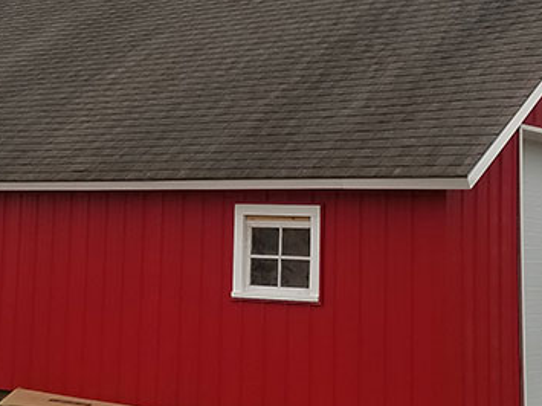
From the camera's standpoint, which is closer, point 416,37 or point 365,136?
point 365,136

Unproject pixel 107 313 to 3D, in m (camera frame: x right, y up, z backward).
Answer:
(-1.39, -0.94, -8.95)

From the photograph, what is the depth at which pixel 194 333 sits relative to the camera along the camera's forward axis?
8452 mm

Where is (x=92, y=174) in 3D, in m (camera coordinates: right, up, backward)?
(-1.49, 0.24, -8.76)

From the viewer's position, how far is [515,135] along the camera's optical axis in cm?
827

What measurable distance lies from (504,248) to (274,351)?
6.17 feet

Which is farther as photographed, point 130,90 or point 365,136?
point 130,90

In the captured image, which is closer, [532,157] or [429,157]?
[429,157]

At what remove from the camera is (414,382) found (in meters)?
7.46

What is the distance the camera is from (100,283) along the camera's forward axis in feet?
29.6

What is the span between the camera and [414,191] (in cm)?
753

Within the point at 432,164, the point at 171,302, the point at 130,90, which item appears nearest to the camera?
the point at 432,164

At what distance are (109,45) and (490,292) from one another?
5.77 metres

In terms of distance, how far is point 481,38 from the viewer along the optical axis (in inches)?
347

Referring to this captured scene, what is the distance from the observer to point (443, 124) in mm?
7672

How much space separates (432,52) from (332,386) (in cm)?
292

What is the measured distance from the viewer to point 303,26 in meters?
10.5

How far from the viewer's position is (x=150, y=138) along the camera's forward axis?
911cm

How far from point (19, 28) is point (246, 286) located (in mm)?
6635

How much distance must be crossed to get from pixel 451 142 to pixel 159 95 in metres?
3.50

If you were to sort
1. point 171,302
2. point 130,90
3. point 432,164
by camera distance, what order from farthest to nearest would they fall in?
point 130,90 > point 171,302 > point 432,164

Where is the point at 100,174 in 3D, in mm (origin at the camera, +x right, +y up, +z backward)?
(-1416, 234, -8714)

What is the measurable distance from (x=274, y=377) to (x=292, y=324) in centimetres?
44
